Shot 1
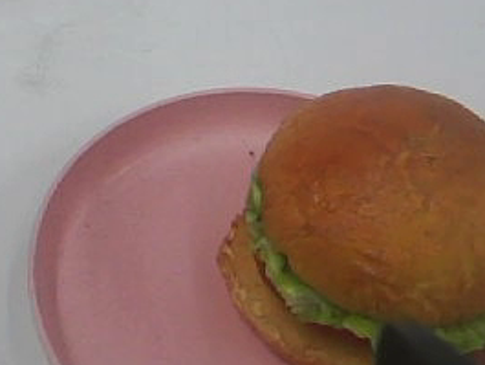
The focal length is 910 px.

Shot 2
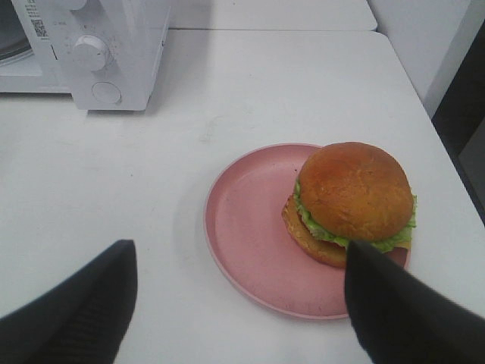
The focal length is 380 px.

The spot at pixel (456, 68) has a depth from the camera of 50.2 cm.
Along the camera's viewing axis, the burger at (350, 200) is 31.5 cm out.
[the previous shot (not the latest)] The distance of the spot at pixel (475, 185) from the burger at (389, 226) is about 3.4 cm.
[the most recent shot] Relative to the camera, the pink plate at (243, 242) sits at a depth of 39.1 cm.
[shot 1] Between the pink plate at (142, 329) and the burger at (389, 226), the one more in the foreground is the burger.
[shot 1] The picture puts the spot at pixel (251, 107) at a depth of 46.8 cm.
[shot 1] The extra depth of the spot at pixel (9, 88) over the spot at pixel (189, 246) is 6.5 cm.
